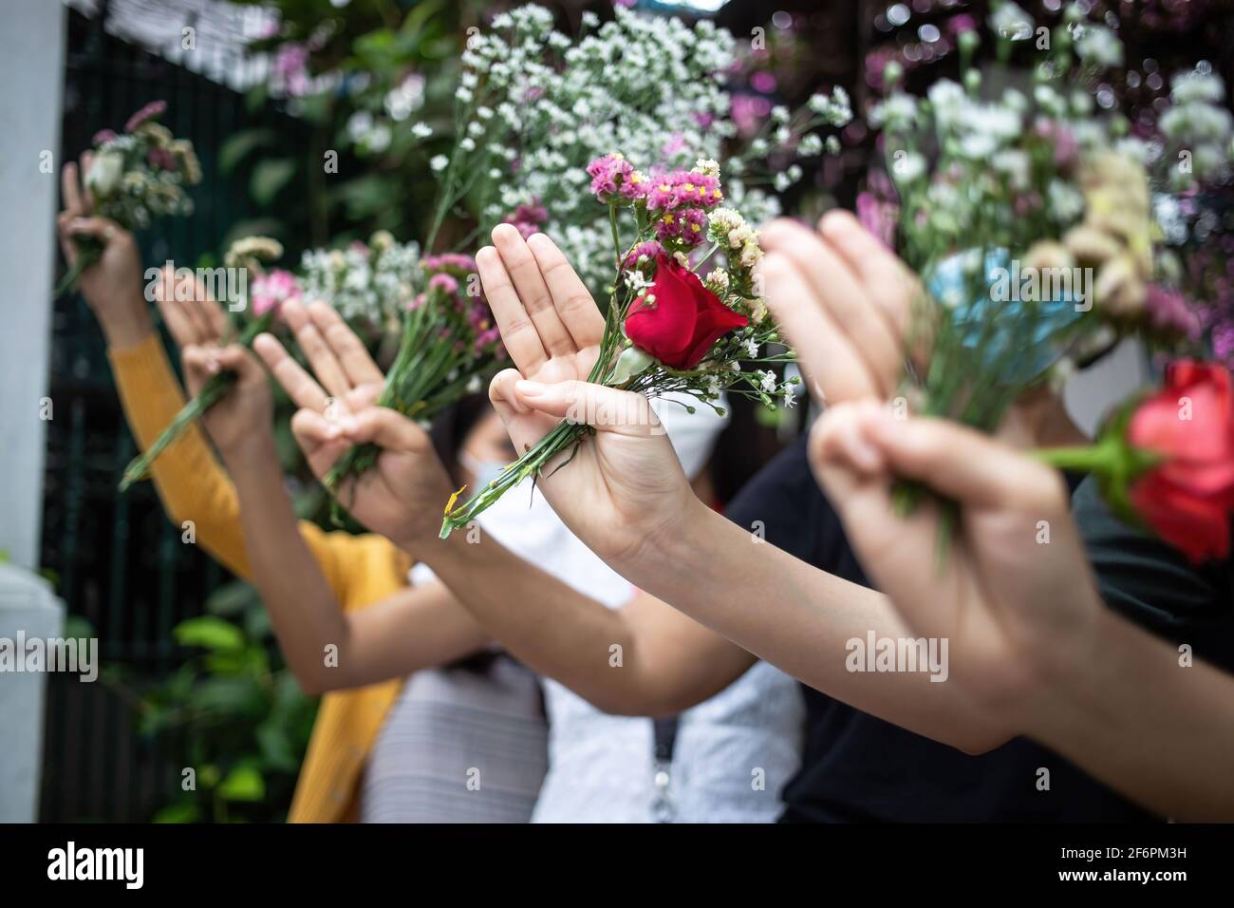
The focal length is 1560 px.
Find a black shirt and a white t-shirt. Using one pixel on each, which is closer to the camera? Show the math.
Black shirt: at (879, 747), depth: about 108.8 cm
White t-shirt: at (620, 747), depth: about 125.5 cm
Compare the depths: 108.8 < 125.5
Closer to the camera: black shirt
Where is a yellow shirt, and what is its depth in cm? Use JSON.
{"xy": [223, 541], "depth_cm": 135.1}
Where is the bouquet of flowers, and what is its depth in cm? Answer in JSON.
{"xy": [667, 309], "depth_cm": 77.4}
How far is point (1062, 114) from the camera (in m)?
0.648
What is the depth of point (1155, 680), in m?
0.670
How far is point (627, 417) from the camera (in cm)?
79.3
